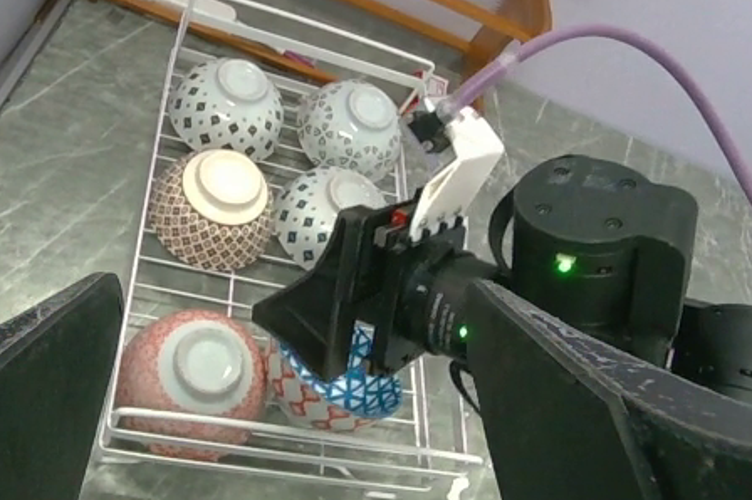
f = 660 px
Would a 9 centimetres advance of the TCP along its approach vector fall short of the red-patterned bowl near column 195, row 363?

yes

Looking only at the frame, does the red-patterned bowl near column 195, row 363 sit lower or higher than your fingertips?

lower

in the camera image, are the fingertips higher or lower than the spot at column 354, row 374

higher

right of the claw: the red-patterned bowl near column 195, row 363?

no

